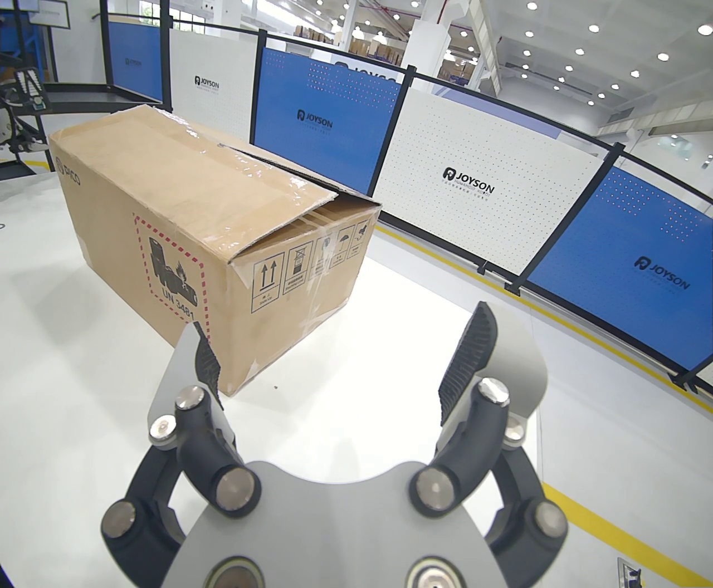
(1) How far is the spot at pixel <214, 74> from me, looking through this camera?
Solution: The spot at pixel <214, 74> is at a depth of 254.2 cm.
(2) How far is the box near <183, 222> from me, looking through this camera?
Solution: The box near <183, 222> is at a depth of 19.0 cm.
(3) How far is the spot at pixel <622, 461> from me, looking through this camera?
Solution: The spot at pixel <622, 461> is at a depth of 115.8 cm.
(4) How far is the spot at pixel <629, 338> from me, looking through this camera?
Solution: The spot at pixel <629, 338> is at a depth of 203.6 cm.
